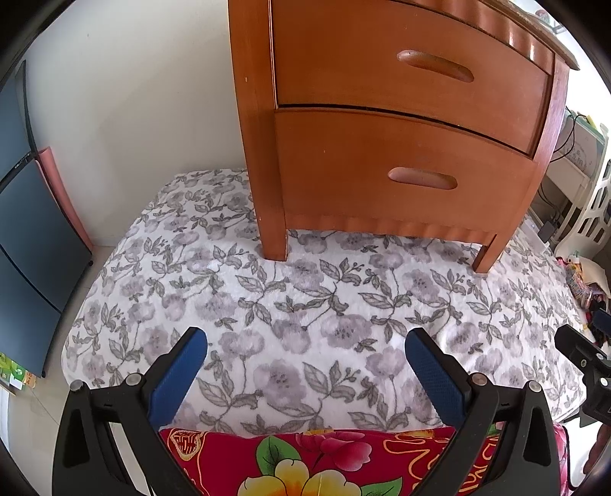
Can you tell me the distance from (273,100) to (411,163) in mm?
159

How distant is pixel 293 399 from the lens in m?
0.245

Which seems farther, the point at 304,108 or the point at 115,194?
the point at 115,194

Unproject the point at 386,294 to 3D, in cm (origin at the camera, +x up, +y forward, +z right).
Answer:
(-4.9, 33.8, 12.4)

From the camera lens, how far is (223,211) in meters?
0.476

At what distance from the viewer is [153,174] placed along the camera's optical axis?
2.589 feet

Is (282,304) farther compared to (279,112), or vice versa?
(282,304)

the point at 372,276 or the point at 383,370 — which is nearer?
the point at 383,370

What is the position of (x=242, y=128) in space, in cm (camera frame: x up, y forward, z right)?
(14.1, 21.1, -6.5)

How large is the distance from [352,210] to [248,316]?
0.201m

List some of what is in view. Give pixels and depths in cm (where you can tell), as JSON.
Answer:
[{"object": "flowered blanket", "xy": [305, 324], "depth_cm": 30.8}, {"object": "red flowered quilt", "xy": [324, 461]}, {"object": "brown wooden nightstand", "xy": [401, 152], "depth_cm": 21.4}]

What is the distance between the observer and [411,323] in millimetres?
303

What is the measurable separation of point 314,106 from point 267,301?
0.264 metres

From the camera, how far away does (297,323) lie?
1.017 ft

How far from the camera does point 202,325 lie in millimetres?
310

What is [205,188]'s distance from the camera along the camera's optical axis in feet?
1.774

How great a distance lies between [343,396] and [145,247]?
1.539 ft

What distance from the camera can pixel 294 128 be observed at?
0.687 feet
